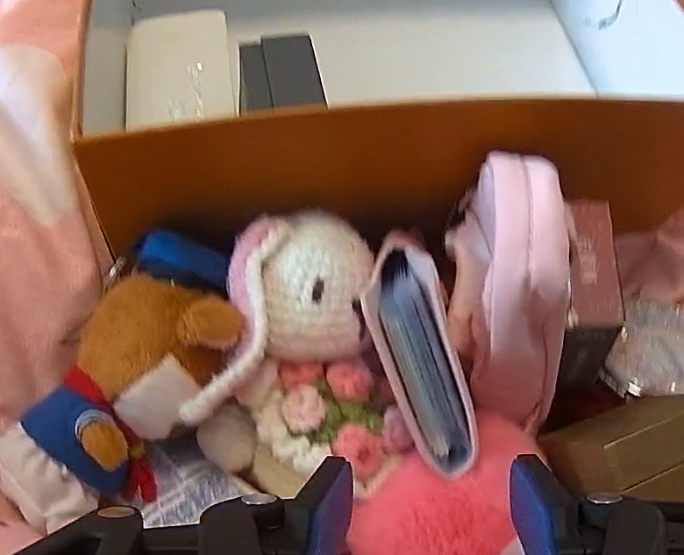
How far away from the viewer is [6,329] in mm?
246

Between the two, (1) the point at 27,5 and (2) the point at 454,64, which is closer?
(1) the point at 27,5

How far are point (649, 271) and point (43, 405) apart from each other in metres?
0.308

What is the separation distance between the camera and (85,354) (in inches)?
8.79

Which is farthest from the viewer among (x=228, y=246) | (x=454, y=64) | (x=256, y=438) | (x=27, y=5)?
(x=454, y=64)

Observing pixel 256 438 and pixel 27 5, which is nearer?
pixel 256 438

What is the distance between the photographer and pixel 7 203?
0.263 metres

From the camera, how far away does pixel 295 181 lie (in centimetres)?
24.4

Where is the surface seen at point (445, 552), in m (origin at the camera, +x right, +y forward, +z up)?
(0.033, 0.202, -0.092)

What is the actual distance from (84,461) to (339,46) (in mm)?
285

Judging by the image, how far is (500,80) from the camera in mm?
388

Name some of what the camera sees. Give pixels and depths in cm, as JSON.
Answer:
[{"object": "crocheted bunny", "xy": [311, 293], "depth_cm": 22.9}, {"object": "fluffy pink pom-pom", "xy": [434, 521], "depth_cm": 20.6}, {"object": "dark box", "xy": [289, 69], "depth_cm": 27.4}, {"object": "orange cardboard box", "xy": [399, 161], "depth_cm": 24.5}, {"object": "pink pouch", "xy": [517, 275], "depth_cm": 20.0}, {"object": "brownish patterned carton", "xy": [592, 275], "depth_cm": 23.9}]

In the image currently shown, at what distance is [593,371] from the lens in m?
0.265

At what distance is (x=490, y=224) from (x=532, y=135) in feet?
0.176

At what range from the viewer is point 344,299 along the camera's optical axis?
231 mm

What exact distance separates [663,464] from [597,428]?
3.8 centimetres

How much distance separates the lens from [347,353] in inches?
9.22

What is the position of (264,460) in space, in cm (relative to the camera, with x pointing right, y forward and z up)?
(-2.9, 22.5, -6.4)
